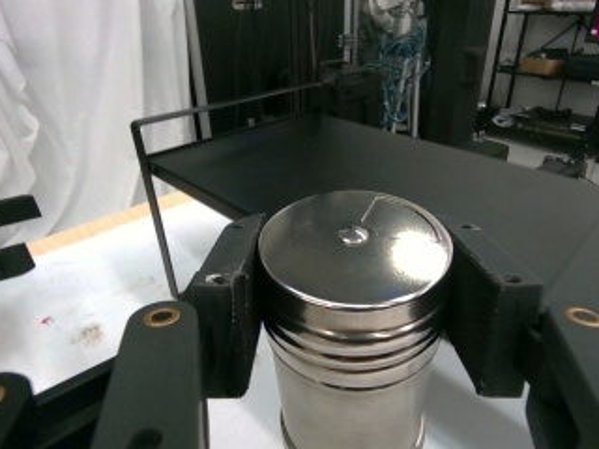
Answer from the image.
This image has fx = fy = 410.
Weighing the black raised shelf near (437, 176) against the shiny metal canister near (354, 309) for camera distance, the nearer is the shiny metal canister.
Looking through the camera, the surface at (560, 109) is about 2.74 m away.
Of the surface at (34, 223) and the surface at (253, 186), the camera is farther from the surface at (34, 223).
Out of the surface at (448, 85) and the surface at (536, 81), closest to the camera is the surface at (448, 85).
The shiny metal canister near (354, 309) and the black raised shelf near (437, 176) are 0.26 m apart.
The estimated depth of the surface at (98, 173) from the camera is 1.69 m.
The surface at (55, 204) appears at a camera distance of 1.64 m.
